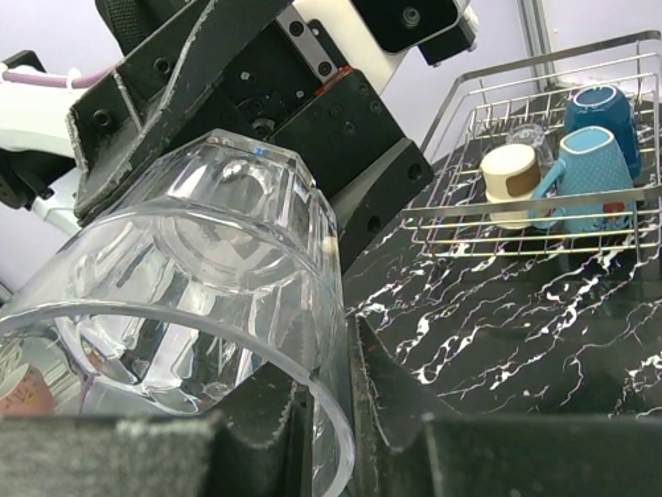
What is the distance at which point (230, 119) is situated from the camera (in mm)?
211

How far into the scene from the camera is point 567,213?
56.4cm

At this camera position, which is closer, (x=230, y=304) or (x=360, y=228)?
(x=230, y=304)

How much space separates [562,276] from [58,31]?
71.9cm

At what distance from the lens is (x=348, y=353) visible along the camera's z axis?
0.403 ft

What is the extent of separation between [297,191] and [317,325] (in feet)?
0.17

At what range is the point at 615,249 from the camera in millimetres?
592

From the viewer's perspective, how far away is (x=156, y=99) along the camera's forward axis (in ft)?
0.61

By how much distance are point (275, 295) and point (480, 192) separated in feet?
2.45

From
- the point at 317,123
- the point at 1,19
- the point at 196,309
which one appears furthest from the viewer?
the point at 1,19

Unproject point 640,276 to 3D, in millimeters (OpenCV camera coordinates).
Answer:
(335, 31, 551)

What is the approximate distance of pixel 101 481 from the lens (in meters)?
0.03

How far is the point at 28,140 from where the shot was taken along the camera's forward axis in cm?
42.7

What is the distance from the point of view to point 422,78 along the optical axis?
3.034 ft

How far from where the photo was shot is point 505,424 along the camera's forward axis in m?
0.03

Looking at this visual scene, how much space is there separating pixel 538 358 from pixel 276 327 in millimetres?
497

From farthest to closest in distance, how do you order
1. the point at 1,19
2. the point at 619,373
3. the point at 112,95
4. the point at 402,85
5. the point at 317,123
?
1. the point at 402,85
2. the point at 1,19
3. the point at 619,373
4. the point at 317,123
5. the point at 112,95

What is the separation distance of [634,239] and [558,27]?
21.78 inches

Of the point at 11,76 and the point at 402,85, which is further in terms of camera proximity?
the point at 402,85

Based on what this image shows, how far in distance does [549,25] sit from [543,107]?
163mm

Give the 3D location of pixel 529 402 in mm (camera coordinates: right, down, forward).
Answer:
(191, 148, 491)

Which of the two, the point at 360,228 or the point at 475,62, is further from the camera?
the point at 475,62

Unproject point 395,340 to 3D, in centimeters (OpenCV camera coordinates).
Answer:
(7.9, 11.2, 62.6)
